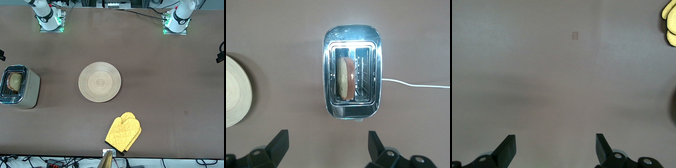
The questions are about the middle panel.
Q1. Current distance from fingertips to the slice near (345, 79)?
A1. 17.4 cm.

